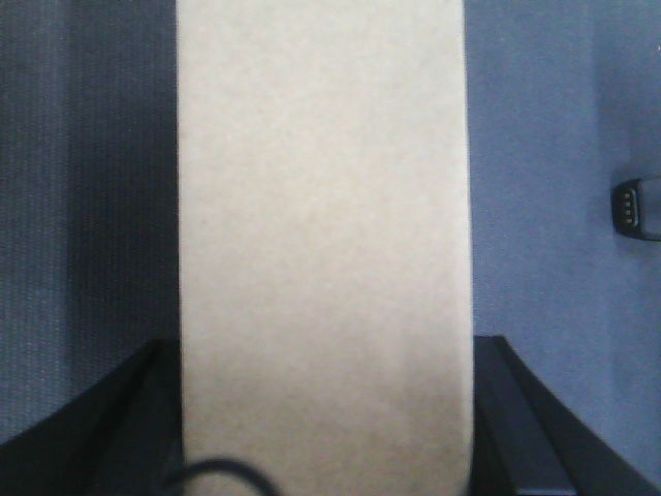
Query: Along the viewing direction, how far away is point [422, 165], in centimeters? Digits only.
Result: 7.9
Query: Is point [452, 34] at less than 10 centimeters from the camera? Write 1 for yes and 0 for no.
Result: 1
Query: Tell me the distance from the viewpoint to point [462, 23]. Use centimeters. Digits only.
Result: 8.1
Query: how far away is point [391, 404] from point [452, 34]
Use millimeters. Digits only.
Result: 58
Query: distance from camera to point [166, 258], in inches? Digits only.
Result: 9.4
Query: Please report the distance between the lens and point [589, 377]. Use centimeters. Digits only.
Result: 38.2
